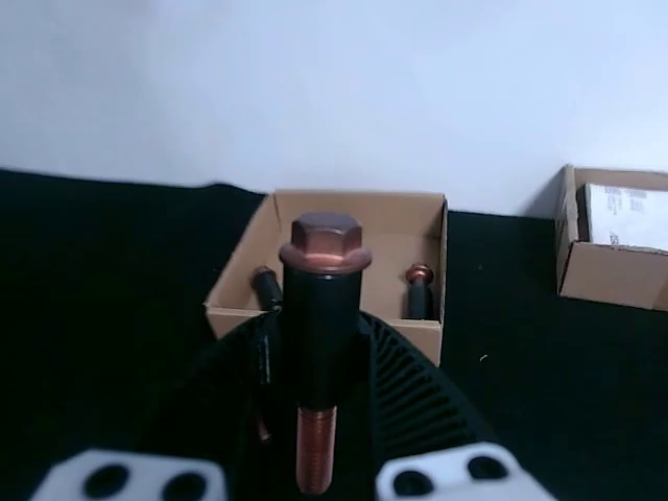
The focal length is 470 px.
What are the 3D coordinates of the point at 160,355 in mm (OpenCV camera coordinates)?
(-114, 76, 325)

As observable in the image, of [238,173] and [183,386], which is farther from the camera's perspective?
[238,173]

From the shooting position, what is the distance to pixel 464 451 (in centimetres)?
8.0

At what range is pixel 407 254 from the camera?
39.0 centimetres

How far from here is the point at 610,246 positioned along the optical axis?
0.303 m

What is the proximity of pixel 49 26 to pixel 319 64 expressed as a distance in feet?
0.853

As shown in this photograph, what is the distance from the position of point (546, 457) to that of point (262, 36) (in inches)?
14.18

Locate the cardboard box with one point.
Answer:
(360, 214)

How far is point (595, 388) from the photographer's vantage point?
0.276 m

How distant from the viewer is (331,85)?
0.402 metres

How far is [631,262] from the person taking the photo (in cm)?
30.2

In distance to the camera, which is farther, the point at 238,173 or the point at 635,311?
the point at 238,173

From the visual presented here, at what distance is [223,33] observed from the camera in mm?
401

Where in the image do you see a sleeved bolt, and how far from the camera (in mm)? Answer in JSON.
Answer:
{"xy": [318, 293], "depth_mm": 108}

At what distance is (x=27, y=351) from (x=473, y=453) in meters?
0.359

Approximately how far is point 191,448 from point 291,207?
33.3 centimetres

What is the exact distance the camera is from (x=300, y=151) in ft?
1.469

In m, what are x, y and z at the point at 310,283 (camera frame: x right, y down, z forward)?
(-0.004, 0.009, 0.108)

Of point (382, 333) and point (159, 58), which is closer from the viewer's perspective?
point (382, 333)
